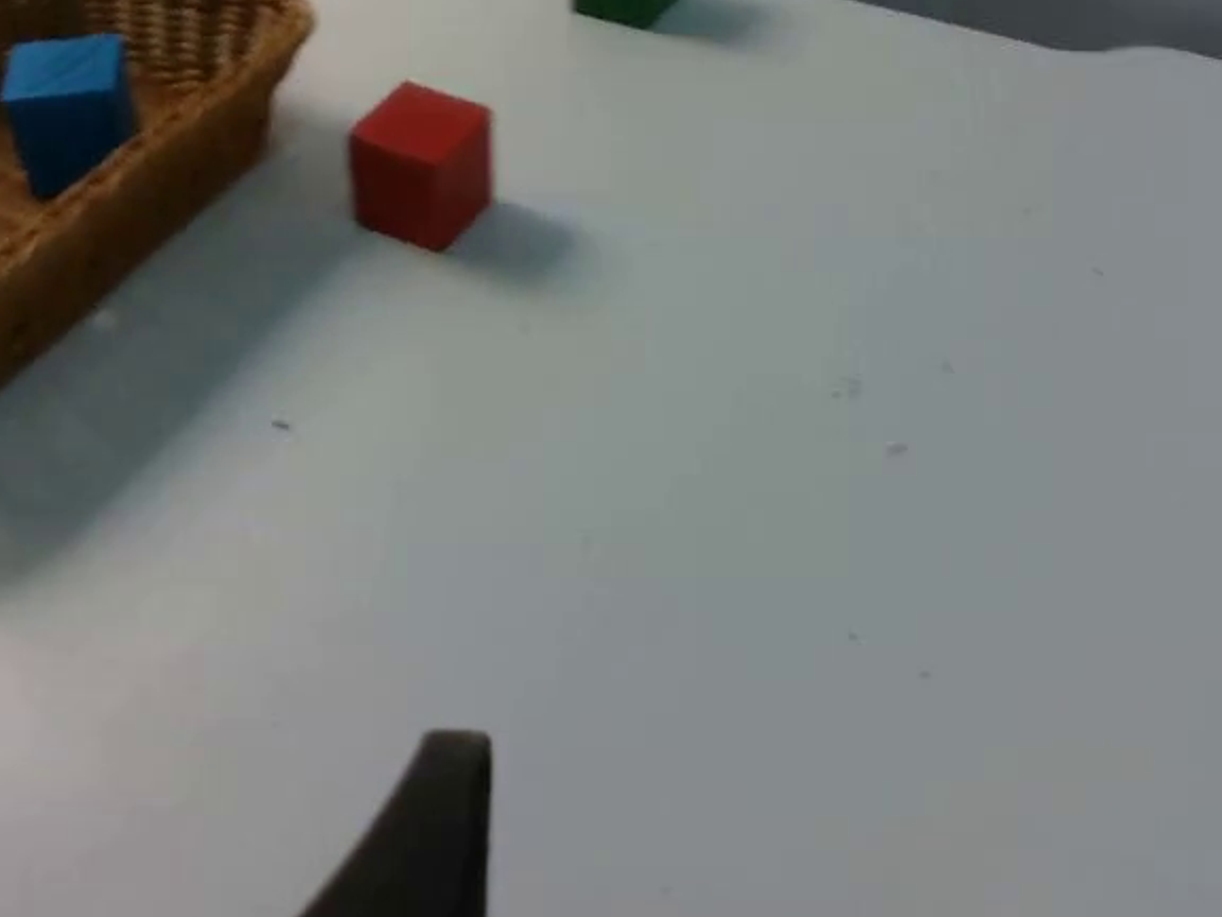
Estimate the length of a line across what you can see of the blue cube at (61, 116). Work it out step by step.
Physical span ≈ 5.3 cm
Edge pixels: (10, 123), (132, 108)
Span in the image = √((132 − 10)² + (123 − 108)²) = 123 px
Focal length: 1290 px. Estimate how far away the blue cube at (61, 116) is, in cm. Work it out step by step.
Distance from the camera = focal length × physical span / span in the image = 1290 × 5.3 / 123 = 55.6 cm
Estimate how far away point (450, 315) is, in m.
0.576
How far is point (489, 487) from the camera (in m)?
0.508
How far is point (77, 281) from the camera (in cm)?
55.7
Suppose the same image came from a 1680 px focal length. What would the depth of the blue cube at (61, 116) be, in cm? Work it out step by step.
Distance from the camera = focal length × physical span / span in the image = 1680 × 5.3 / 123 = 72.4 cm
